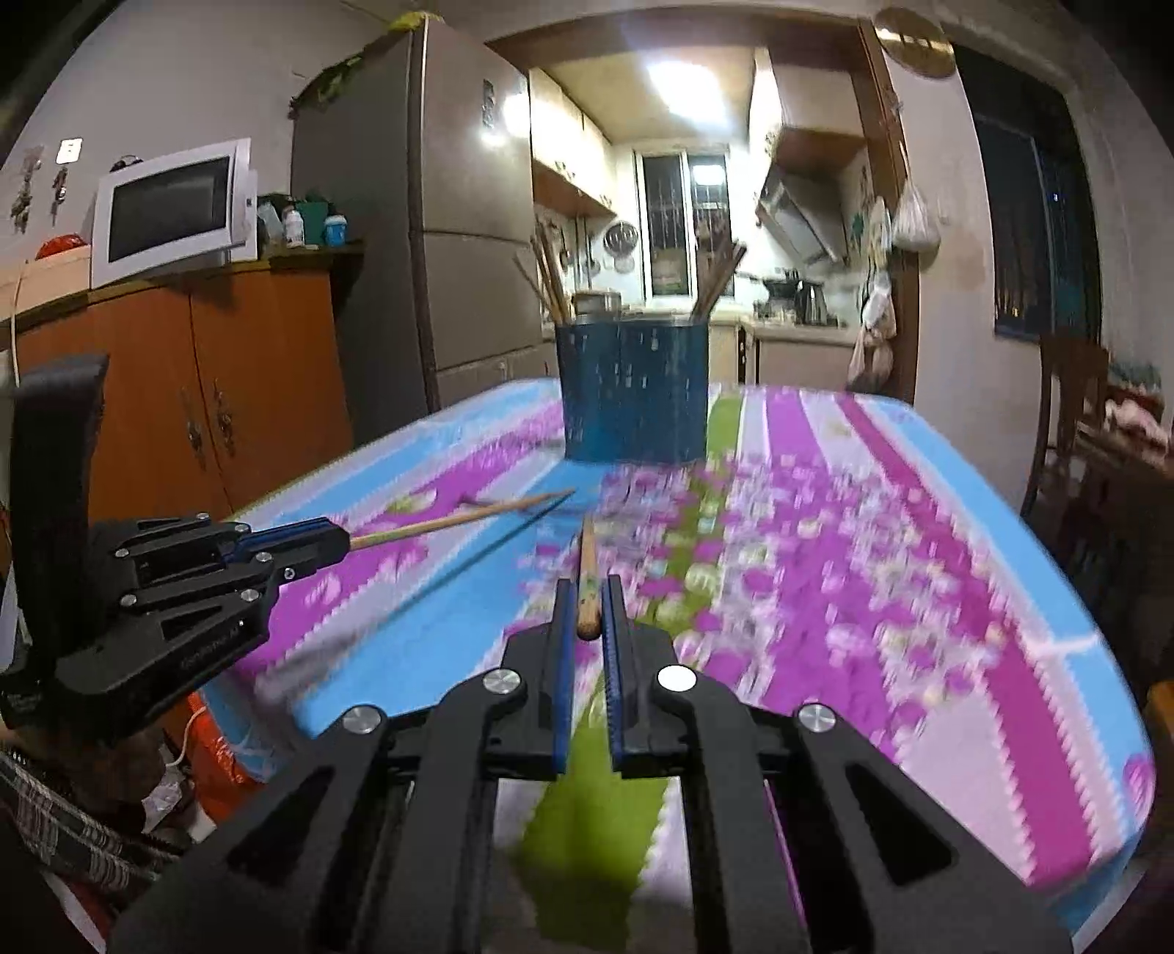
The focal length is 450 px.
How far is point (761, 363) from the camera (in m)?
1.66
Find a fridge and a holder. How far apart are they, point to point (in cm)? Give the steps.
Fridge: pixel (448, 243), depth ≈ 97.2 cm
Holder: pixel (633, 393), depth ≈ 41.2 cm
Gap across the image ≈ 65.4 cm
Depth gap = 97.2 − 41.2 = 56.0 cm
Straight-line distance = √(gap across the image² + depth gap²) = √(65.4² + 56.0²) = 86.1 cm
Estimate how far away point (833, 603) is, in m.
0.23
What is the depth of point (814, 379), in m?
1.61
